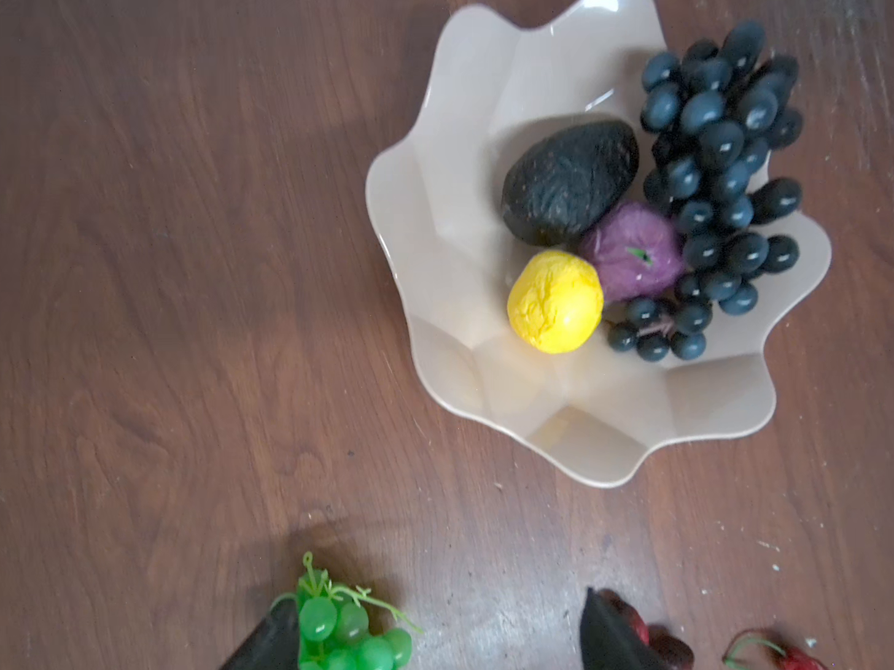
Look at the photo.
**Question:** Must the end effector translate rightward to align with the avocado? Yes or no?
**Answer:** yes

**Question:** Vertical offset of the avocado w.r.t. gripper axis, end-effector frame. In cm, please. Number only. Count down as positive.
**Answer:** -7.9

**Question:** What translation, sideways and vertical only, points the jaws at the lemon (cm)? Number only. Use signs: + is right and down.
**Answer:** 6.4, -2.5

**Question:** to reach the fruit bowl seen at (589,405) do the jaws go right? Yes or no?
**Answer:** yes

**Question:** How far must the jaws travel forward to reach the level of the fruit bowl (cm)? Number only.
**Answer:** 15.9

**Question:** How far must the end effector move forward until its tips are level with the avocado (cm)? Number only.
**Answer:** 17.7

